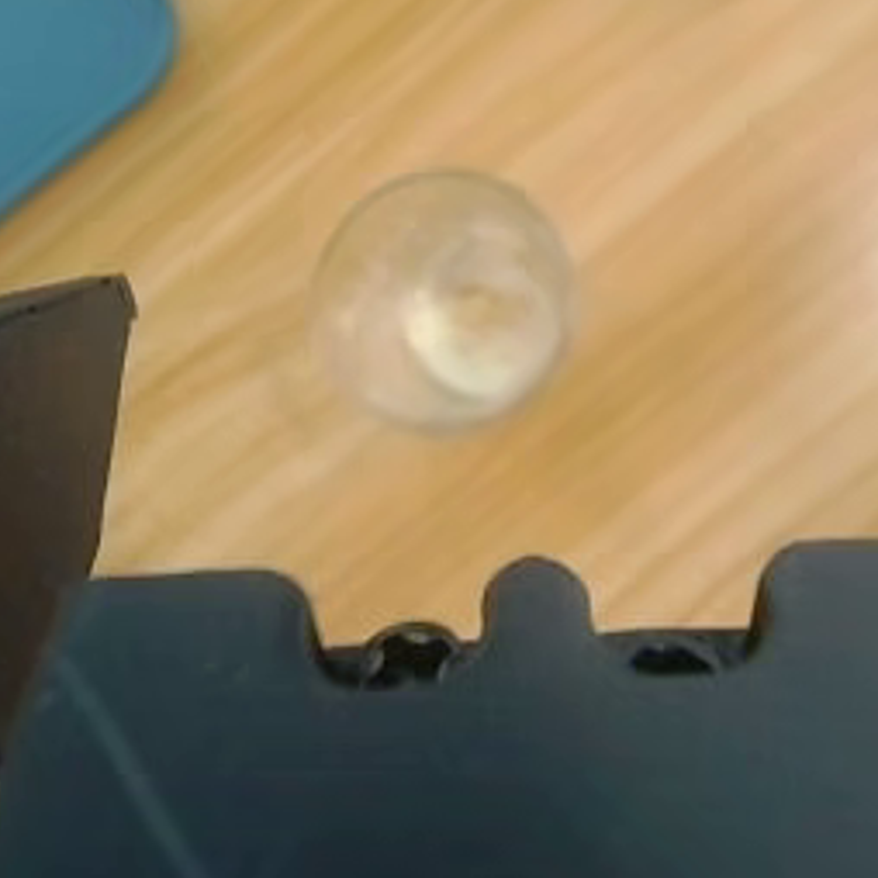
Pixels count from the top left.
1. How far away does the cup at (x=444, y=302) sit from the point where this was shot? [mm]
357
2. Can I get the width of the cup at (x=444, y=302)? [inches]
3.6
